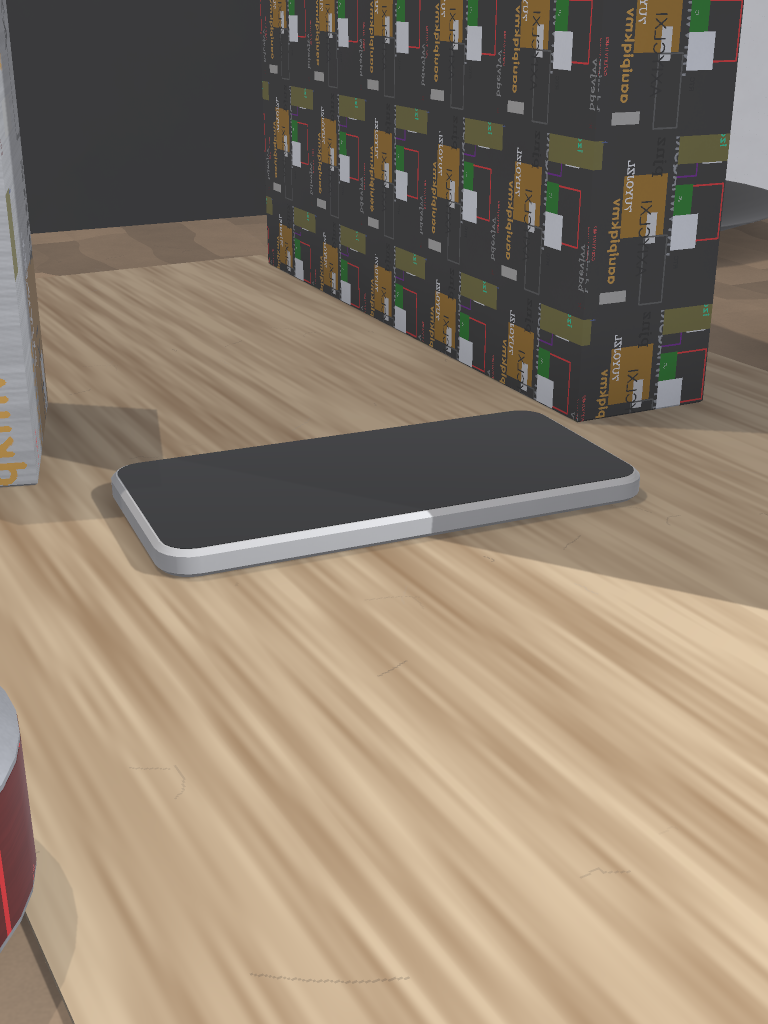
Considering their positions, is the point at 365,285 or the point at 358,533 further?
the point at 365,285

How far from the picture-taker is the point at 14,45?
848 millimetres

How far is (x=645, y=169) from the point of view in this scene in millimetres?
431

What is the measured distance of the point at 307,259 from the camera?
2.165ft

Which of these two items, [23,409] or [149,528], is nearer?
[149,528]

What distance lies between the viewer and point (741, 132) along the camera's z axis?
3.460m

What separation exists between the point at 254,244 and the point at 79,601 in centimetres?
48.8

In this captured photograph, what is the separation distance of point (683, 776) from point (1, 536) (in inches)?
8.15

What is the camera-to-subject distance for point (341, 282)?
625mm

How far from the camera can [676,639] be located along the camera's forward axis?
1.004 ft

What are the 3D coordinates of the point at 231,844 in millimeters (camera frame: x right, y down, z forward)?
(-28, 61, 233)

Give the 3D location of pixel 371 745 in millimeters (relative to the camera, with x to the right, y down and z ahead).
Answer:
(-3, 49, 263)

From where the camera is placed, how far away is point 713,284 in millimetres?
462

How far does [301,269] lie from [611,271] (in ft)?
0.868

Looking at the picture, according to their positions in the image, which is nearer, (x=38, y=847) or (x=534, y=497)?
(x=38, y=847)

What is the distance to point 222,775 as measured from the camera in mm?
253

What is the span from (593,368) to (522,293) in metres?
0.045
